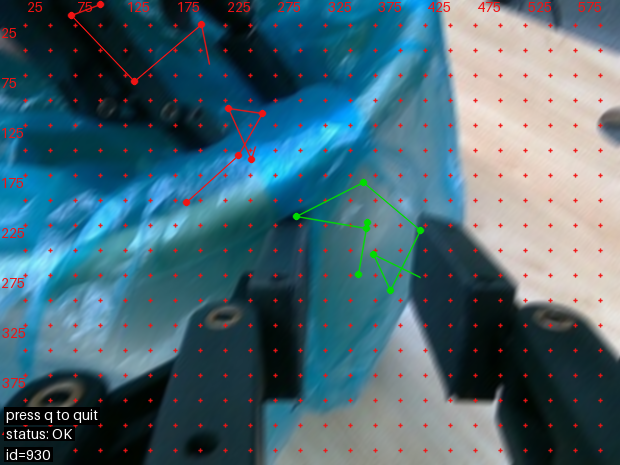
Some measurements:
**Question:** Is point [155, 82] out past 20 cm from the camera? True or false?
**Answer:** False

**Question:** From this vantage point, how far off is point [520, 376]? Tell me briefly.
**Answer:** Along the camera's viewing axis, point [520, 376] is 6.9 cm out.

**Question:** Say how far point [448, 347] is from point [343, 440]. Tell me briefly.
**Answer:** Point [448, 347] and point [343, 440] are 18.4 cm apart.

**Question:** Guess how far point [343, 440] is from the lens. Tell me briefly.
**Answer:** The range from the camera to point [343, 440] is 23.8 cm.

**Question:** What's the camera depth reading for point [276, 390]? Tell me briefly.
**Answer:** Point [276, 390] appears at a camera distance of 7.6 cm.

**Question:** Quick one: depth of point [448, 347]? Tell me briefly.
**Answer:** In camera coordinates, point [448, 347] has a depth of 8.1 cm.

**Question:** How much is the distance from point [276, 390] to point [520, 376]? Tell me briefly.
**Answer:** Taking depth into account, point [276, 390] and point [520, 376] are 4.2 cm apart.

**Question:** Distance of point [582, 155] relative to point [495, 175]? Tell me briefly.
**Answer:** The estimated distance from point [582, 155] to point [495, 175] is 7.3 cm.

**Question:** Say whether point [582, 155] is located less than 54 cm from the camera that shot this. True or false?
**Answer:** True

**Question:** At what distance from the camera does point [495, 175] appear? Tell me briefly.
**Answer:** In camera coordinates, point [495, 175] has a depth of 33.0 cm.

